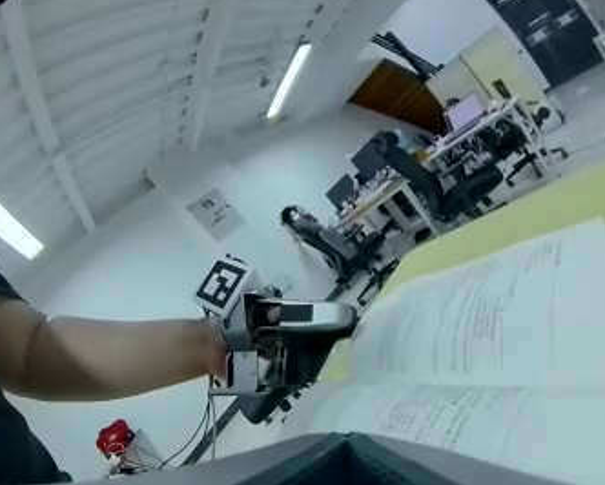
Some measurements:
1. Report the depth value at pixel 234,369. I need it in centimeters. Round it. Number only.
27
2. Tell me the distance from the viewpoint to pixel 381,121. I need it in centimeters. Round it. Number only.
572
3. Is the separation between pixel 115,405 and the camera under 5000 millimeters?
Yes
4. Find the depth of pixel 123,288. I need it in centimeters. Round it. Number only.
292
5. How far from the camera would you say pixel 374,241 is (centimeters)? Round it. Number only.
254
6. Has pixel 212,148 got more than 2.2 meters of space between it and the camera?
Yes
